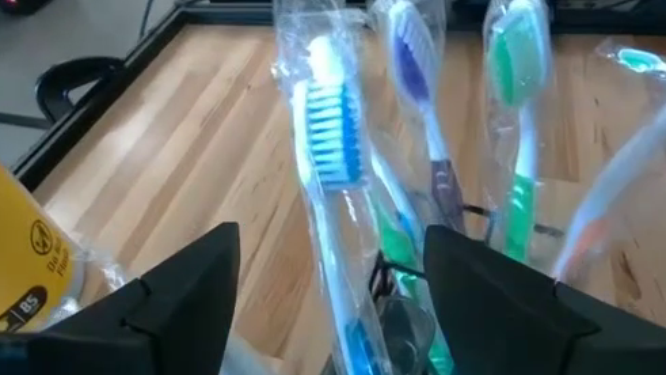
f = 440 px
For the gripper to line up with the wrapped blue toothbrush at 330,146, what vertical move in the end effector's frame is needed, in inches?

up: 0.8

How far into the scene is the wrapped blue toothbrush at 330,146, counting from the camera, in inches?

4.8

